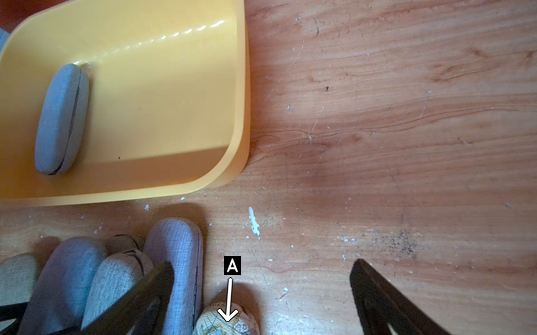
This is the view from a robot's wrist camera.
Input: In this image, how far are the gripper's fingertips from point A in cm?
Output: approx. 10.4 centimeters
